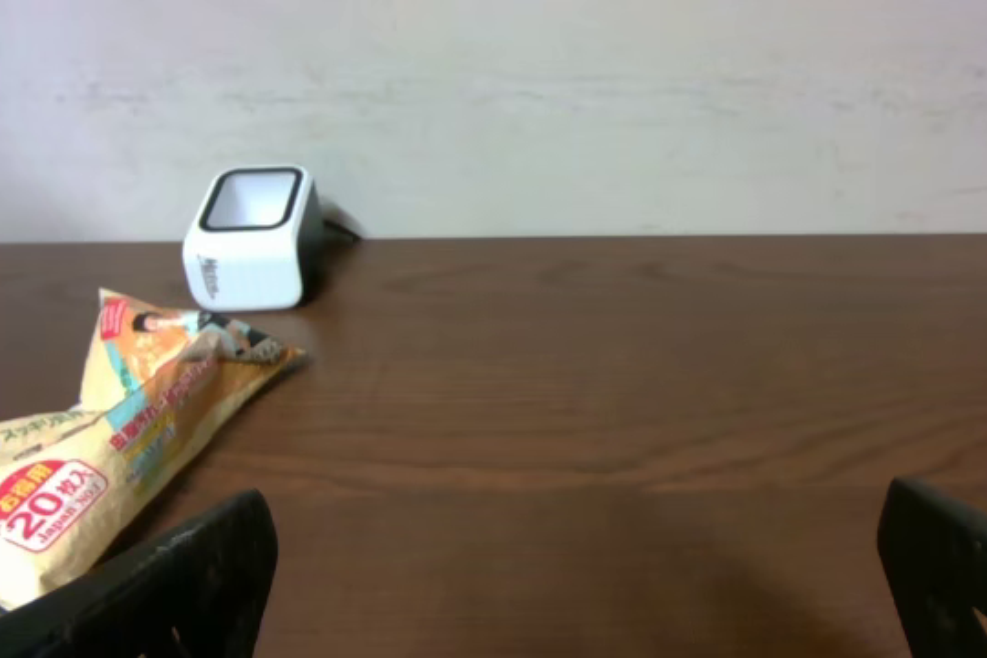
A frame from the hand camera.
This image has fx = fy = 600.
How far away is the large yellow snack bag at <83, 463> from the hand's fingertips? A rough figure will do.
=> around 28cm
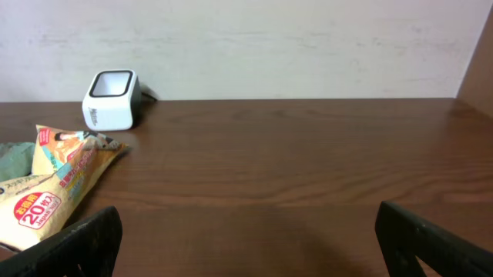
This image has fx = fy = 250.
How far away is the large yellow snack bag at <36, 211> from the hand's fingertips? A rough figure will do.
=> around 27cm
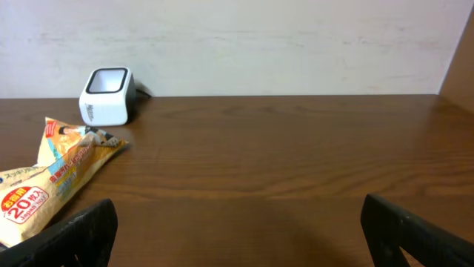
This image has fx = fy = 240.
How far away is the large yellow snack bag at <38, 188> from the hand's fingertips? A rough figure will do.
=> around 28cm
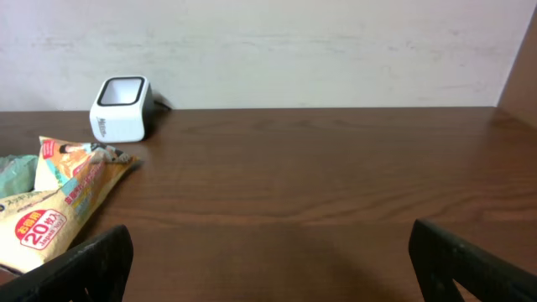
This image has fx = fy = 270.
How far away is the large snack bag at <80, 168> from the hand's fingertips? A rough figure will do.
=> around 32cm
